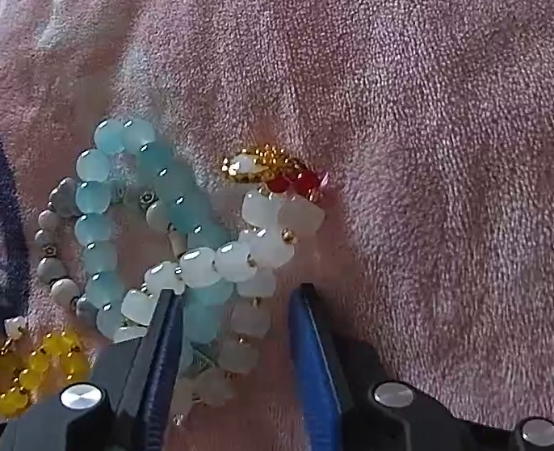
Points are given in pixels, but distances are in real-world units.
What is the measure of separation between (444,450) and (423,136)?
6.4cm

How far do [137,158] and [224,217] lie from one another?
3.9 centimetres

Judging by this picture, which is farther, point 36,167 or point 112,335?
point 36,167

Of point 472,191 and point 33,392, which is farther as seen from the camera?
point 33,392

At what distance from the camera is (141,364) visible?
0.299ft

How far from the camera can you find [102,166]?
6.16 inches

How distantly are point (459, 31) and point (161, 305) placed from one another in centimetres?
9.1

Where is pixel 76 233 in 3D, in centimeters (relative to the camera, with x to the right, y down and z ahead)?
(-6.6, 0.4, 15.6)

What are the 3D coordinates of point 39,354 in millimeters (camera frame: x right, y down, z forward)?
(-81, 47, 156)

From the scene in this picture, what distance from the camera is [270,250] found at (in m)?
0.117

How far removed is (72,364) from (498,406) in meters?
0.126

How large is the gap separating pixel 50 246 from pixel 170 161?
0.062m

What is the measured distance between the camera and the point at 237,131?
0.428 feet

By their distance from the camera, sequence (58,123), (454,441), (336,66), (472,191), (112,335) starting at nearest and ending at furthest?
(454,441)
(472,191)
(336,66)
(112,335)
(58,123)

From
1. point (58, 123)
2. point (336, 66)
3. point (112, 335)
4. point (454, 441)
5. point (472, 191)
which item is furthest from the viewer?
point (58, 123)

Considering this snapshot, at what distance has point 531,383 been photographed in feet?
0.275

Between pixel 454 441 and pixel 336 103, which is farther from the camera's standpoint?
pixel 336 103

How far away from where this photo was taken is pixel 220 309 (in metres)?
0.125

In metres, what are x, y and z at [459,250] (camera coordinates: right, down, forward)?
(0.037, 0.005, 0.096)

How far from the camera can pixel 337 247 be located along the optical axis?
0.111m

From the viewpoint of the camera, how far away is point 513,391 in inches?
3.37

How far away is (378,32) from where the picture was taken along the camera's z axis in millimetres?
111

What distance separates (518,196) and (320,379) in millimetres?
51
